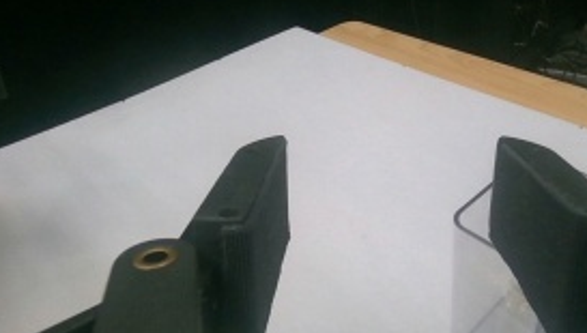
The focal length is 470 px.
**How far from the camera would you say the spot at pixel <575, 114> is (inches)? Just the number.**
16.4

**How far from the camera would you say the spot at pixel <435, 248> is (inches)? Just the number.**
11.9

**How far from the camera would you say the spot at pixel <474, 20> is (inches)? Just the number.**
62.2

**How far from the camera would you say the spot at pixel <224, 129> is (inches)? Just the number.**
18.2

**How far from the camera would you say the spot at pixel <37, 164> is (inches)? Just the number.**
18.2

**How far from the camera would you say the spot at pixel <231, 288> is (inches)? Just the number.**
2.8

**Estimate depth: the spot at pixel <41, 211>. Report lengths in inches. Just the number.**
15.9

